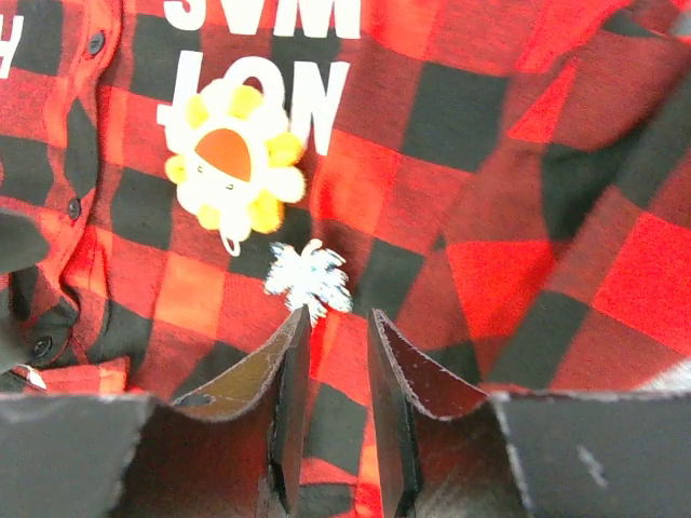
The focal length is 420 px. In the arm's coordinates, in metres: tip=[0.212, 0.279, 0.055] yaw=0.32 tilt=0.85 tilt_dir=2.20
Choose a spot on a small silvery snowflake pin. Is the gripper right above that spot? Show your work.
Small silvery snowflake pin: at (310, 275)
Spot straight below the gripper: (366, 301)
Error right in the image ≈ -0.025 m
Error up in the image ≈ 0.011 m
Image right, in the arm's axes = (cos(yaw), sin(yaw)) = (cos(0.32), sin(0.32)) = (0.949, 0.315)
Image up, in the arm's axes = (-sin(yaw), cos(yaw)) = (-0.315, 0.949)
Move = error right × image right + error up × image up = -0.025 × (0.949, 0.315) + 0.011 × (-0.315, 0.949) = (-0.027, 0.003) m
Target = tip + move = (0.212, 0.279) + (-0.027, 0.003) = (0.185, 0.282) m
Length of the move = √((-0.027)² + 0.003²) = 0.027 m
Lined up (within 0.02 m)? 0.027 ≥ 0.02, so no
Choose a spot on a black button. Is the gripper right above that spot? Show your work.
Black button: at (97, 40)
Spot straight below the gripper: (366, 301)
Error right in the image ≈ -0.139 m
Error up in the image ≈ 0.128 m
Image right, in the arm's axes = (cos(yaw), sin(yaw)) = (cos(0.32), sin(0.32)) = (0.949, 0.315)
Image up, in the arm's axes = (-sin(yaw), cos(yaw)) = (-0.315, 0.949)
Move = error right × image right + error up × image up = -0.139 × (0.949, 0.315) + 0.128 × (-0.315, 0.949) = (-0.172, 0.078) m
Target = tip + move = (0.212, 0.279) + (-0.172, 0.078) = (0.040, 0.357) m
Length of the move = √((-0.172)² + 0.078²) = 0.189 m
Lined up (within 0.02 m)? 0.189 ≥ 0.02, so no
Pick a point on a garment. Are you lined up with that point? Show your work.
Garment: at (481, 196)
Spot straight below the gripper: (366, 301)
Error right in the image ≈ 0.047 m
Error up in the image ≈ 0.044 m
Image right, in the arm's axes = (cos(yaw), sin(yaw)) = (cos(0.32), sin(0.32)) = (0.949, 0.315)
Image up, in the arm's axes = (-sin(yaw), cos(yaw)) = (-0.315, 0.949)
Move = error right × image right + error up × image up = 0.047 × (0.949, 0.315) + 0.044 × (-0.315, 0.949) = (0.031, 0.057) m
Target = tip + move = (0.212, 0.279) + (0.031, 0.057) = (0.243, 0.336) m
Length of the move = √(0.031² + 0.057²) = 0.065 m
Lined up (within 0.02 m)? 0.065 ≥ 0.02, so no
